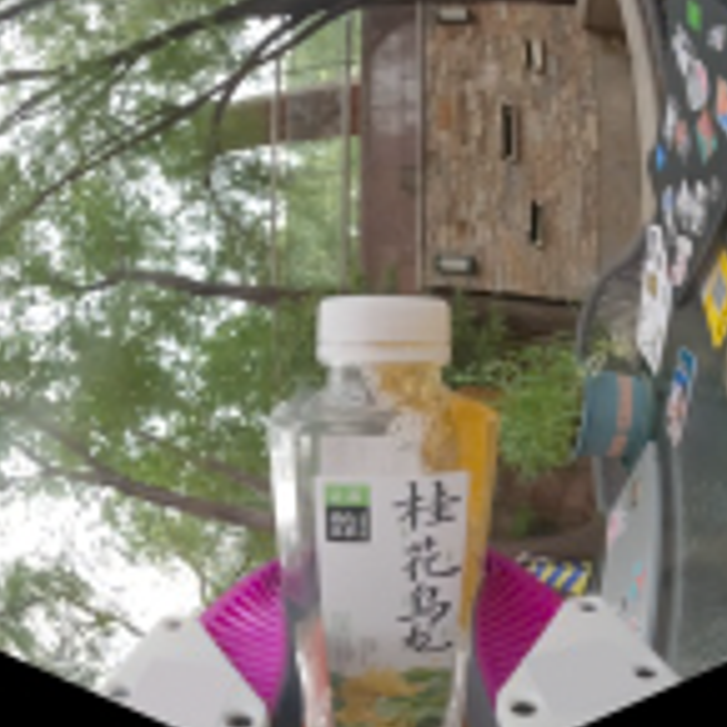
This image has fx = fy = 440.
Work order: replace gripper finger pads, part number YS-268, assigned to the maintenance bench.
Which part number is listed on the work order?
YS-268
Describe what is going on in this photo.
A gripper with ribbed magenta fingers and white mounts is holding a clear plastic drink bottle upright in the frame. The outdoor background appears turned on its side, with leafy trees on the left and a wall with narrow openings at the top. On the right is a dark surface covered in colourful stickers.
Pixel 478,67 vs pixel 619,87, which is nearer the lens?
pixel 619,87
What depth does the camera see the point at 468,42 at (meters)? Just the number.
2.73
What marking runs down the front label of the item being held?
Large black Chinese characters in a brush style run down the label.
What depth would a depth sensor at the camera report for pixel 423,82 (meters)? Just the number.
2.97
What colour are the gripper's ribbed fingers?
They are magenta.
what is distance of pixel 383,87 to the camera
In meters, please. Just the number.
3.10
